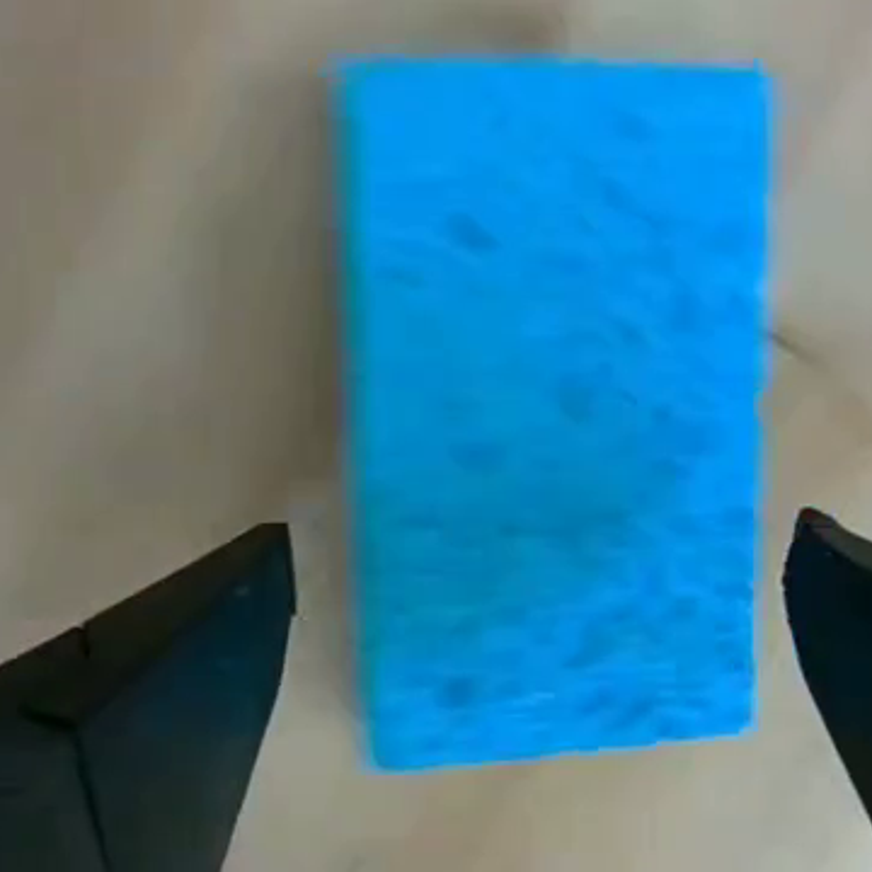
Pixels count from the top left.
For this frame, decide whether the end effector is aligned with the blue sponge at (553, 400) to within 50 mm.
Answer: yes
